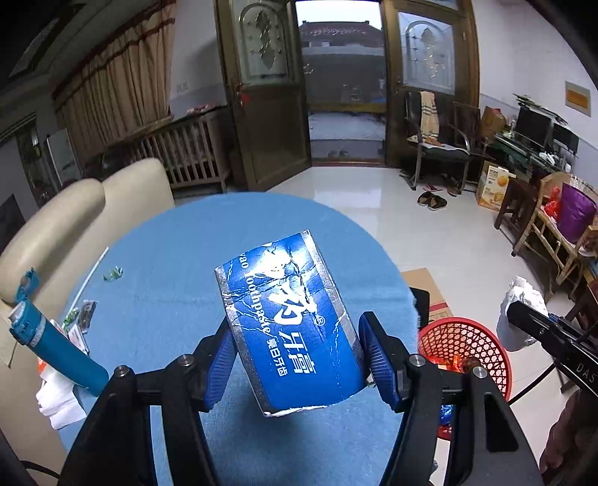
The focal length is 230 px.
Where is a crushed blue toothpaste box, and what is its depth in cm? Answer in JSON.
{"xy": [295, 338], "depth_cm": 10.4}
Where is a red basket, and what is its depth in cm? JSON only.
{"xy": [445, 338], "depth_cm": 39.6}
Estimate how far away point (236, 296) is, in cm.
11.8
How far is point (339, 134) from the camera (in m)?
2.62
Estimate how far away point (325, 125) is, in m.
2.55
